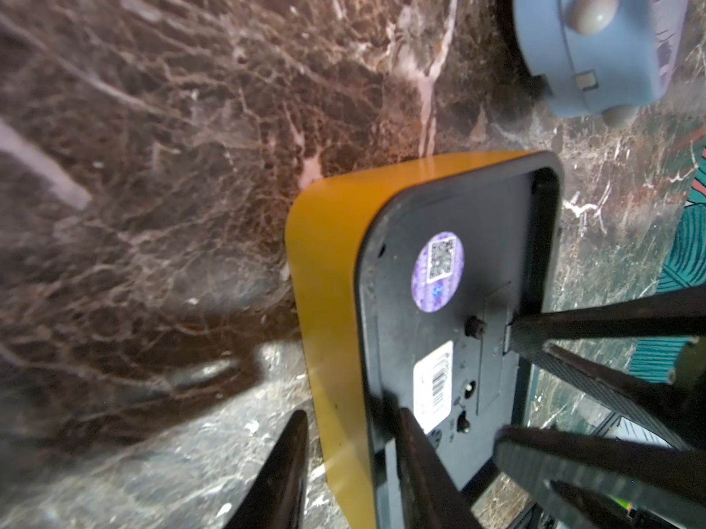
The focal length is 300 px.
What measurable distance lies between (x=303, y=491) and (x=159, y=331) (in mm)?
60

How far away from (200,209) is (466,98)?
0.117 meters

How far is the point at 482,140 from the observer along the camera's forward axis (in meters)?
0.143

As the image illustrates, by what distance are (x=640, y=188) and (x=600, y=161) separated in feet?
0.458

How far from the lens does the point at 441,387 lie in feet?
0.352

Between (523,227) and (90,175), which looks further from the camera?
(523,227)

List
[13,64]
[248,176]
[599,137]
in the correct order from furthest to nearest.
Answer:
1. [599,137]
2. [248,176]
3. [13,64]

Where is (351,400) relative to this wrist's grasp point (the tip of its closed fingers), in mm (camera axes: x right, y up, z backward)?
(1, 11, 10)

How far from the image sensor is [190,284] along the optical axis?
0.084 metres

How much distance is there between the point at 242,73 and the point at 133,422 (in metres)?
0.096

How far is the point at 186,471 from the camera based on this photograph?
0.098m

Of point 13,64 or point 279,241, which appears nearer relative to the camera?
point 13,64

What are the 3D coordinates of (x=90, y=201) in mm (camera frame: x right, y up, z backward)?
(-60, 14, -67)

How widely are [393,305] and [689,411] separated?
12.6 cm

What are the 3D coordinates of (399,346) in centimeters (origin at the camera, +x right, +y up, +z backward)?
(1.3, -2.2, -8.7)

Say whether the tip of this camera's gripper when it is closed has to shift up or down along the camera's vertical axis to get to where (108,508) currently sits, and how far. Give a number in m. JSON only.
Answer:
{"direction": "down", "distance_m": 0.018}

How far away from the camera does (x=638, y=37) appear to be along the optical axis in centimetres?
10.2

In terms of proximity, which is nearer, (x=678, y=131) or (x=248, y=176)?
(x=248, y=176)

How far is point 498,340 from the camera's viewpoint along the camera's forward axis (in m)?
0.126

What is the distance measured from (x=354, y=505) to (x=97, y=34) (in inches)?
5.88

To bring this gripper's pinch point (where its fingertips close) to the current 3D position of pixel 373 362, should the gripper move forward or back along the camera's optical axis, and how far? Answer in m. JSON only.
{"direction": "back", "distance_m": 0.021}

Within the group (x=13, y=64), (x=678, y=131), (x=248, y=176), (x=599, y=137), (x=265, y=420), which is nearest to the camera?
(x=13, y=64)

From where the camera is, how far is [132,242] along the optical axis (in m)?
0.073

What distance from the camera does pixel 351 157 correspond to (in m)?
0.104

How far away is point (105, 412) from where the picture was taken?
0.261 ft

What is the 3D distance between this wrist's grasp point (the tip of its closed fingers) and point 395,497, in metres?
0.032

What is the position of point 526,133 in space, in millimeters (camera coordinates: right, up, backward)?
(96, 68, -164)
